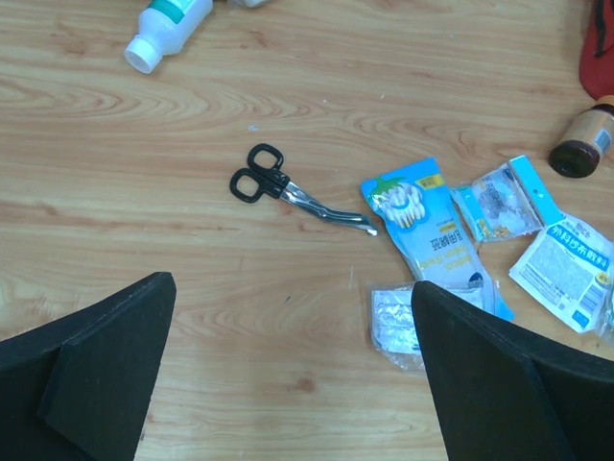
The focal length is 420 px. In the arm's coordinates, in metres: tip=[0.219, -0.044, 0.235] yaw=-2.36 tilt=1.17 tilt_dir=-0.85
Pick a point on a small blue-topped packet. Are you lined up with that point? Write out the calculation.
Small blue-topped packet: at (507, 206)
Where the gripper would land, going straight down: (257, 330)
Error right in the image ≈ 0.243 m
Error up in the image ≈ 0.125 m
Image right, in the arm's axes = (cos(yaw), sin(yaw)) = (cos(-2.36), sin(-2.36)) = (-0.710, -0.704)
Image up, in the arm's axes = (-sin(yaw), cos(yaw)) = (0.704, -0.710)
Move = error right × image right + error up × image up = 0.243 × (-0.710, -0.704) + 0.125 × (0.704, -0.710) = (-0.085, -0.260) m
Goal = tip + move = (0.219, -0.044) + (-0.085, -0.260) = (0.134, -0.304) m
Length of the move = √((-0.085)² + (-0.260)²) = 0.274 m
Lined up (within 0.02 m)? 0.274 ≥ 0.02, so no
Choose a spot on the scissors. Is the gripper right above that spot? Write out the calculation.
Scissors: at (275, 184)
Where the gripper would land, going straight down: (257, 330)
Error right in the image ≈ 0.012 m
Error up in the image ≈ 0.134 m
Image right, in the arm's axes = (cos(yaw), sin(yaw)) = (cos(-2.36), sin(-2.36)) = (-0.710, -0.704)
Image up, in the arm's axes = (-sin(yaw), cos(yaw)) = (0.704, -0.710)
Move = error right × image right + error up × image up = 0.012 × (-0.710, -0.704) + 0.134 × (0.704, -0.710) = (0.086, -0.104) m
Goal = tip + move = (0.219, -0.044) + (0.086, -0.104) = (0.305, -0.148) m
Length of the move = √(0.086² + (-0.104)²) = 0.135 m
Lined up (within 0.02 m)? 0.135 ≥ 0.02, so no
